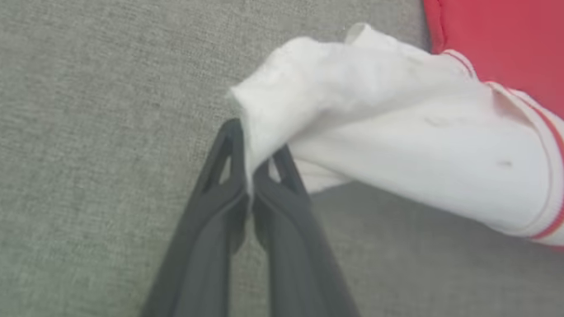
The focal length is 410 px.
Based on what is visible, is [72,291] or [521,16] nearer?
[72,291]

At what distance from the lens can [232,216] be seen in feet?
0.25

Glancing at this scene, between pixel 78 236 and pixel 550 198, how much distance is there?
144 mm

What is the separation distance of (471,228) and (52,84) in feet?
0.58

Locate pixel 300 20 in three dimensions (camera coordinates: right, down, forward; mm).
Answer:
(9, -67, 191)

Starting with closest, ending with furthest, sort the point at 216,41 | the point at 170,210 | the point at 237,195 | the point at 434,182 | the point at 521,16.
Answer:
the point at 237,195 → the point at 434,182 → the point at 170,210 → the point at 216,41 → the point at 521,16

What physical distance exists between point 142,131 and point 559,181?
136 mm

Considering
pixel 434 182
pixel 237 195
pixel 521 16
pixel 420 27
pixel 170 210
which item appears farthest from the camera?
pixel 521 16

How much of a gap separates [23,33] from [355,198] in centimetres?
14.5

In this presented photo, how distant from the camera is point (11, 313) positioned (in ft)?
0.39

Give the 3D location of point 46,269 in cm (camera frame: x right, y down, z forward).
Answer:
(-7.2, 3.4, 12.5)

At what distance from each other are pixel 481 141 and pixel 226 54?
0.339 ft

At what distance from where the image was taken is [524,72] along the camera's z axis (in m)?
0.22

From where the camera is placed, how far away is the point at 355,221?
0.548ft

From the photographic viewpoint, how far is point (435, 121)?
11.6 cm

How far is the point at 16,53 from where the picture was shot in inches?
5.56

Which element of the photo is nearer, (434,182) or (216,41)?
(434,182)

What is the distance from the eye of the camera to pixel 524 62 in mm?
230

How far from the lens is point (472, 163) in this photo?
0.387 feet

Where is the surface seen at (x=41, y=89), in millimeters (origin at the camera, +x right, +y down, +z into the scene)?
(-87, -25, 140)

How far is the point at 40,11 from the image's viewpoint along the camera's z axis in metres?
0.15

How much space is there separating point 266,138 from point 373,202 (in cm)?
9.8

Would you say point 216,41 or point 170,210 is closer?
point 170,210
